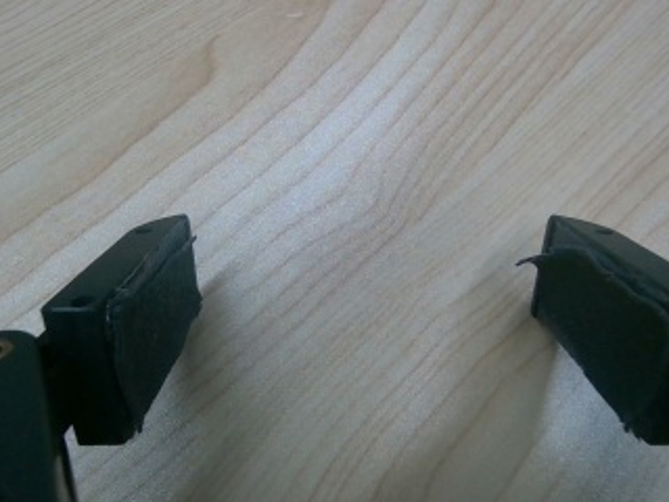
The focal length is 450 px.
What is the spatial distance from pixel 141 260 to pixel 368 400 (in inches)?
2.08

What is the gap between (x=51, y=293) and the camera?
10.2 centimetres

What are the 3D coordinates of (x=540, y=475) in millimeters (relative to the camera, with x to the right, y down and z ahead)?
(40, 44, 88)

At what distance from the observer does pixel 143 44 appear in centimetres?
13.5

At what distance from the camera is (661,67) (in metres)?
0.134

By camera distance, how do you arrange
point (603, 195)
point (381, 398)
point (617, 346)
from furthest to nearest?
point (603, 195) → point (381, 398) → point (617, 346)

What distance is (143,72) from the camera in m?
0.131

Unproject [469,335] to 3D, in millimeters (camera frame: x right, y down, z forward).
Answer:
(30, 19, 101)

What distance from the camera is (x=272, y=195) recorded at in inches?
4.51

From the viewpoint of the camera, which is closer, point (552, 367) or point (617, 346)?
point (617, 346)

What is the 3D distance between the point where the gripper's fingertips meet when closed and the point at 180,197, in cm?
5.2

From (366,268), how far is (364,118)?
0.045 meters

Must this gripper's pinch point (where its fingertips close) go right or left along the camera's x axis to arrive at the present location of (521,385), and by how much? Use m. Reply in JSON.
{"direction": "right", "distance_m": 0.030}

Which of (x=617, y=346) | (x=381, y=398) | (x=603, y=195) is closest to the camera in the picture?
(x=617, y=346)

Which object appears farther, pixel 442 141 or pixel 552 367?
pixel 442 141

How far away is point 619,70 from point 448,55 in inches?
1.99

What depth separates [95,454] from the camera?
0.291ft

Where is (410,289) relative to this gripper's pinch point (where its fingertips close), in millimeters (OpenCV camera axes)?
(8, 2, -8)

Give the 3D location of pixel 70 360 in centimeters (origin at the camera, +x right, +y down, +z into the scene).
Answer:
(-3.7, 1.5, 6.3)

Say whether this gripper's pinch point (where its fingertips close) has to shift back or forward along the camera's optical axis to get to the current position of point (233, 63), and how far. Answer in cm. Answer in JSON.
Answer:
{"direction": "forward", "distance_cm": 2.0}

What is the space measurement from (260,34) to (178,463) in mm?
119

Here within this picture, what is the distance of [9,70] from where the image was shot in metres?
0.131

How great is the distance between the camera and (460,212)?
0.372 ft

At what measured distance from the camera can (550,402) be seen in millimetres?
95

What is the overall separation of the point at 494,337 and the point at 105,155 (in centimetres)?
10.7

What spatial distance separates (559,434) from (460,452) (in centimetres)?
2.1
